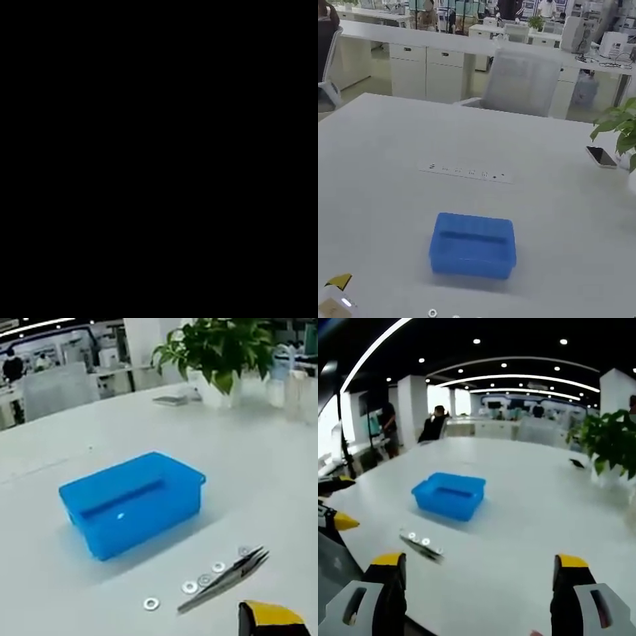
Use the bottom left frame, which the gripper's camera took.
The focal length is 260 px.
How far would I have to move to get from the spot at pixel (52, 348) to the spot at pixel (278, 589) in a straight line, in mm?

5518

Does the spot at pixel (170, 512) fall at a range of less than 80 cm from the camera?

yes

